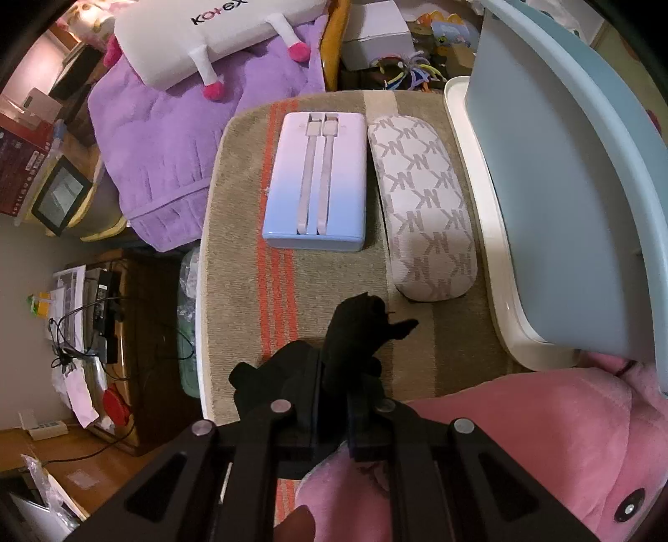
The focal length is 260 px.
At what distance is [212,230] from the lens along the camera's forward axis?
20.3 cm

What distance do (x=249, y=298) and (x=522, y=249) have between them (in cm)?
22.1

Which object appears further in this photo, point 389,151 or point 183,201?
point 183,201

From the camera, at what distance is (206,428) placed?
6.5 centimetres

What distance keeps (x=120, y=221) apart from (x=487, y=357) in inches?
32.17

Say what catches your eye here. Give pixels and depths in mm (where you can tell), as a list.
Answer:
- cream tray (480, 208): 189 mm
- patterned glasses case (426, 204)
- purple blanket (167, 138): 357 mm
- blue plastic basin (555, 186)
- white Kotex pillow (217, 33)
- lilac power bank (318, 184): 172 mm

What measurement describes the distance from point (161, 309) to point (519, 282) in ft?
2.489

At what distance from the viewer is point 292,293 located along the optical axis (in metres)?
0.193

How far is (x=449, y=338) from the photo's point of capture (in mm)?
182

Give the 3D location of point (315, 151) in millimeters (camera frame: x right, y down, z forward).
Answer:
(-11, -104, 175)

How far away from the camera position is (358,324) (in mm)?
87

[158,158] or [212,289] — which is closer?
[212,289]

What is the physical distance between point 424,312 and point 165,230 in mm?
544

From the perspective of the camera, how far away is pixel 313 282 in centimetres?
19.3

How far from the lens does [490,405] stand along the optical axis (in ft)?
0.330

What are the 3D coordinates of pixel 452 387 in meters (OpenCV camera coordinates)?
(0.098, 0.078, 0.177)

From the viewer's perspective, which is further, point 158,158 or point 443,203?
point 158,158

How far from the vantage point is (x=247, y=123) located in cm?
21.7
